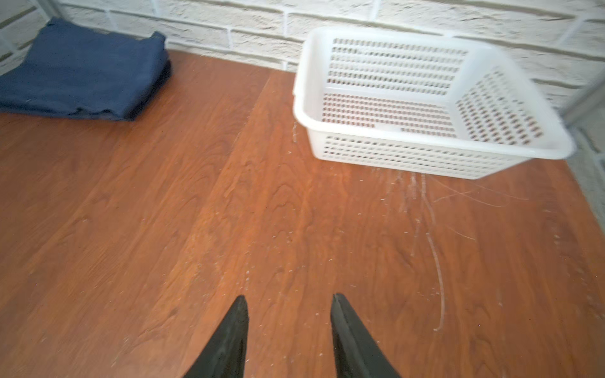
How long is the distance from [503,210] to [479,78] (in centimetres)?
23.6

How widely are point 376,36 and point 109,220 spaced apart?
0.539 meters

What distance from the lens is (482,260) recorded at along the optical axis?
12.23 inches

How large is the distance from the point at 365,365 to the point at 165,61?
1.943 ft

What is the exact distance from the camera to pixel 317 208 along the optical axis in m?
0.332

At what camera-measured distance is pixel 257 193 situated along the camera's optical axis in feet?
1.112

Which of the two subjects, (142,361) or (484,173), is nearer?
(142,361)

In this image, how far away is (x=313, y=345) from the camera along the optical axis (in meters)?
0.244

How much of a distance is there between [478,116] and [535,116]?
9.1 centimetres

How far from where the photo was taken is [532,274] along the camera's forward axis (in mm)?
306

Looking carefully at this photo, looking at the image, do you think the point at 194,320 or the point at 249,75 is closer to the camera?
the point at 194,320

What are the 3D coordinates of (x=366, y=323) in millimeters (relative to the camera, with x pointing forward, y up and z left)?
(259, -148, -74)

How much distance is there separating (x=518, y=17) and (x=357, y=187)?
0.383 metres

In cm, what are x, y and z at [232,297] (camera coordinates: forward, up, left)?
(26.2, -12.5, 8.8)

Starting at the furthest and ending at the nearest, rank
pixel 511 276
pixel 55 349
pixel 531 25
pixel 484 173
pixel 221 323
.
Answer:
pixel 531 25
pixel 484 173
pixel 511 276
pixel 55 349
pixel 221 323

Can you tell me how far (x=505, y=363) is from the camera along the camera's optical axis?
0.828 feet

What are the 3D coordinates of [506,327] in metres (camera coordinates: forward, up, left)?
(0.270, -0.153, -0.238)

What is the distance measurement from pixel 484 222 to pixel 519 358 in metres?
0.157

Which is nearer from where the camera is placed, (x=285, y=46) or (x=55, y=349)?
(x=55, y=349)

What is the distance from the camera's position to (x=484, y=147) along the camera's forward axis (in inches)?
10.49

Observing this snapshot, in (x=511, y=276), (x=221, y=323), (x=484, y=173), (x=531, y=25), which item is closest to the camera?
(x=221, y=323)

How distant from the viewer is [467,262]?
0.307m

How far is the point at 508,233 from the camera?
33.5 cm
